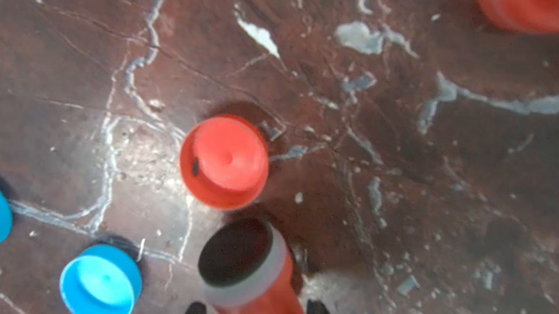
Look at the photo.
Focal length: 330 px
If you widened the canvas to add room next to the red cap located at column 225, row 154 on the side away from the blue cap located at column 102, row 279, which edge would you extend, right or left?
right
If the robot clears objects from right to left in the image, which does it pick first, the blue cap located at column 102, row 279 or the red cap located at column 225, row 154?
the red cap
If your eyes travel up the frame, which of the blue cap located at column 102, row 279 or the red cap located at column 225, row 154 is the final one they meet?
the red cap
